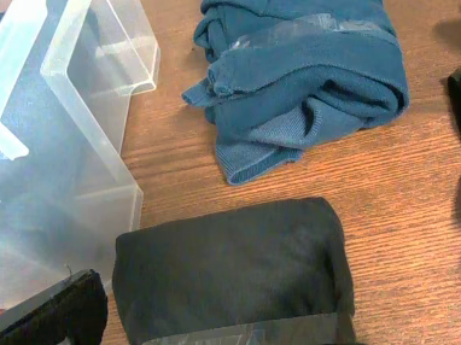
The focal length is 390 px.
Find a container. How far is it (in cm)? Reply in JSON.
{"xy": [25, 197], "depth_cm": 16.4}
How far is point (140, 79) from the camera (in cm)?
32.3
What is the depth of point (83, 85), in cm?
23.9
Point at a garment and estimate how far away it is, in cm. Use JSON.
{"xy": [302, 85], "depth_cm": 22.3}
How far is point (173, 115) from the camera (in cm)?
30.6
